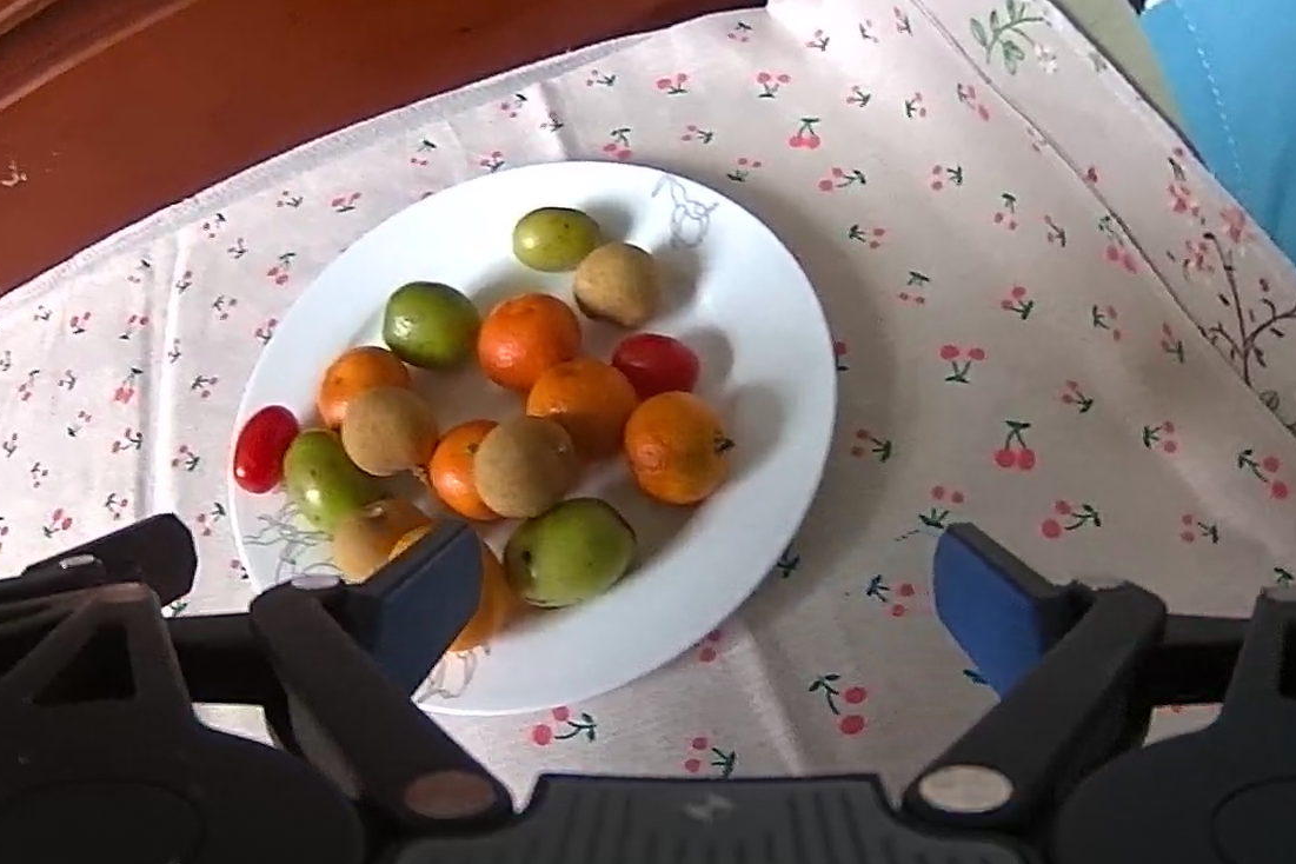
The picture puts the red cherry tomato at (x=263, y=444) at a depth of 0.259 metres.
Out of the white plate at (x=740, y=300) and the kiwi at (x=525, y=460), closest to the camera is the kiwi.
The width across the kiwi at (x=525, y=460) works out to 0.030 metres.
